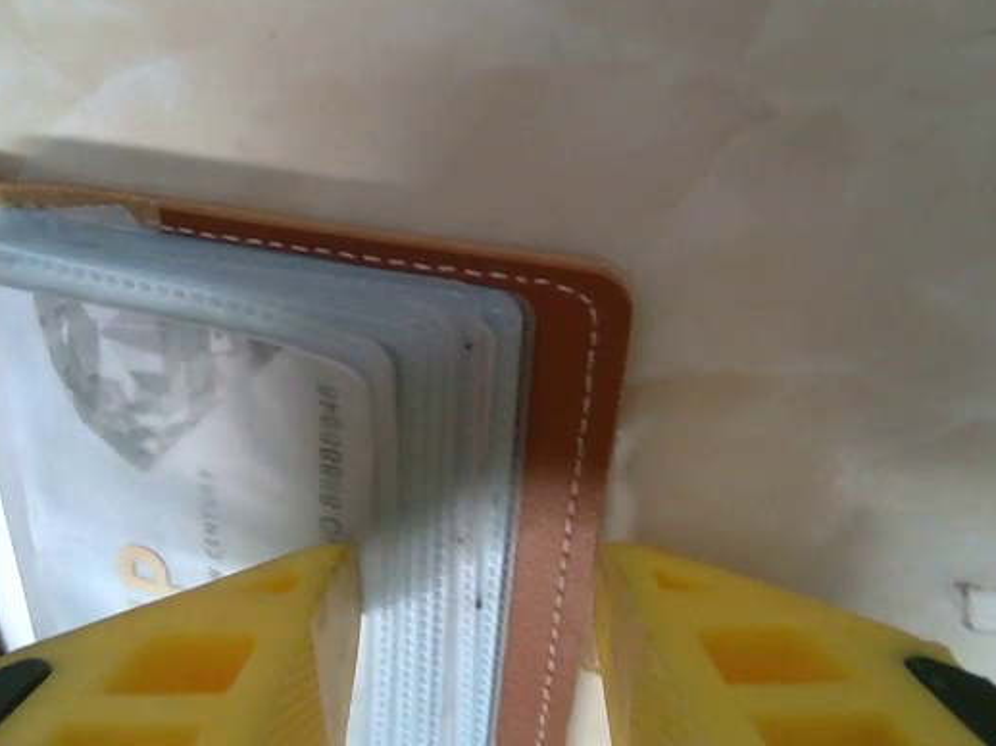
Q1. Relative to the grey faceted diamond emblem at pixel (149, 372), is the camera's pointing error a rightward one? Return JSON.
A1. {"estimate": "yes"}

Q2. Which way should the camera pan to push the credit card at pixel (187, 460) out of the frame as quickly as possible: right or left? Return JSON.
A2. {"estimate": "right"}

